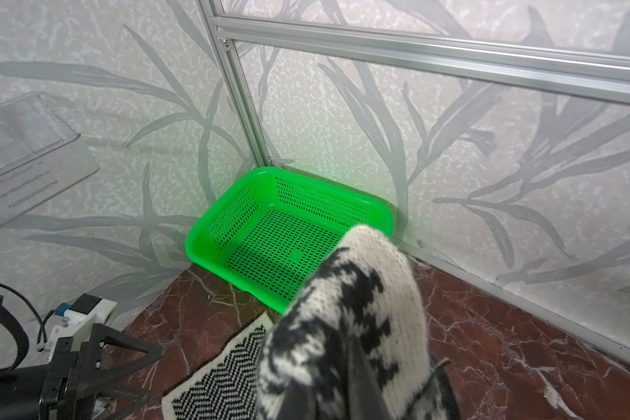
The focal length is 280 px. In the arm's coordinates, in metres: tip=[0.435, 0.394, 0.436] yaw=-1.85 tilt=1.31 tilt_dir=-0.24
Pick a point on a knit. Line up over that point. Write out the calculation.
Knit: pixel (357, 297)
Going straight down, the gripper lands at: (331, 348)
Gap right in the picture ≈ 0.011 m
Gap up in the picture ≈ 0.006 m
Picture right, in the arm's axes = (cos(yaw), sin(yaw)) = (cos(-1.85), sin(-1.85)) = (-0.276, -0.961)
Picture up, in the arm's axes = (-sin(yaw), cos(yaw)) = (0.961, -0.276)
Move = gap right × picture right + gap up × picture up = 0.011 × (-0.276, -0.961) + 0.006 × (0.961, -0.276) = (0.003, -0.012) m
Target = tip + move = (0.435, 0.394) + (0.003, -0.012) = (0.438, 0.382) m
Length of the move = √(0.003² + (-0.012)²) = 0.012 m
Already lined up (within 0.02 m)? 0.012 < 0.02, so yes
